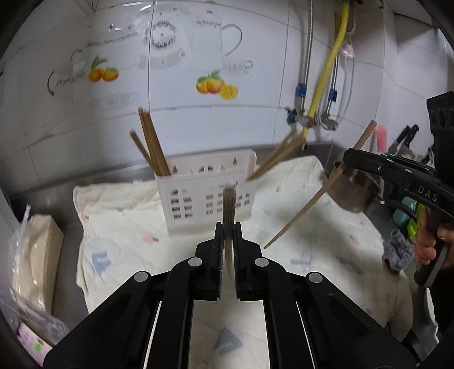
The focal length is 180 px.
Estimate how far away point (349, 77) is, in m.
0.444
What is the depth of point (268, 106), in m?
0.424
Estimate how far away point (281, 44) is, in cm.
32.8
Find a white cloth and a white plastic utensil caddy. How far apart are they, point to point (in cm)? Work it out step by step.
White cloth: at (126, 238), depth ≈ 30.2 cm
White plastic utensil caddy: at (191, 194), depth ≈ 29.1 cm
Difference in the image plane ≈ 17.5 cm
Depth difference = 30.2 - 29.1 = 1.1 cm
Straight-line distance = √(difference in the image plane² + depth difference²) = √(17.5² + 1.1²) = 17.5 cm
